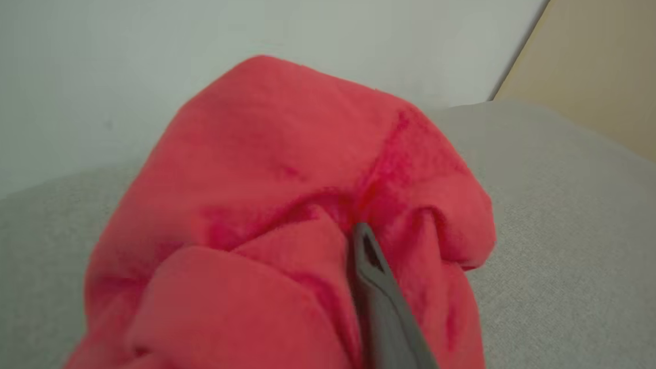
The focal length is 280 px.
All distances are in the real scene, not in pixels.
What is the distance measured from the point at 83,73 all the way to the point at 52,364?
14.97 inches

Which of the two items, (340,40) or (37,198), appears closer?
(37,198)

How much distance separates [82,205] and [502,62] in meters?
1.054

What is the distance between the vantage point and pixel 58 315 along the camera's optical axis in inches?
5.31

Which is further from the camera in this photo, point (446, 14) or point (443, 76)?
point (443, 76)

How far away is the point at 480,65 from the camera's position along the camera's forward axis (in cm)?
84.1

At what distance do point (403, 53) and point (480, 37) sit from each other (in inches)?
11.06

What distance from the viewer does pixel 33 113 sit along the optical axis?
1.176 feet

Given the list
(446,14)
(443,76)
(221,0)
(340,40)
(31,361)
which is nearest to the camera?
(31,361)

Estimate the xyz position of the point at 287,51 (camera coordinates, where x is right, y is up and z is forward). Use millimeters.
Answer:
(-69, 224, 500)

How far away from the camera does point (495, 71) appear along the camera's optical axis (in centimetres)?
89.7

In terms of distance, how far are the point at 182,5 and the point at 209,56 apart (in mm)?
70

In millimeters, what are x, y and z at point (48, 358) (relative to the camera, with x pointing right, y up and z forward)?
(-132, -81, 121)

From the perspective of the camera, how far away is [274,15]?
0.456 metres

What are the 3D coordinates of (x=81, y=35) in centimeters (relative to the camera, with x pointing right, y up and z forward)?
(-29.4, 17.7, 34.5)

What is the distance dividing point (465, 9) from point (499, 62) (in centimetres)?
28.5

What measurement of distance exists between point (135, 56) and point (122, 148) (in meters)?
0.143

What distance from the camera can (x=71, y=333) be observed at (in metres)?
0.129

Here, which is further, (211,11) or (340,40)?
(340,40)

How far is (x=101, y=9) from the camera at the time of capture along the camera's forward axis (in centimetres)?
34.2

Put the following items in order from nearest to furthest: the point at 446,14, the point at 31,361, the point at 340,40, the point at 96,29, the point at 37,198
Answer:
the point at 31,361
the point at 37,198
the point at 96,29
the point at 340,40
the point at 446,14

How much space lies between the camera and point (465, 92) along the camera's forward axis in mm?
886

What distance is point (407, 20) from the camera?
0.601 m
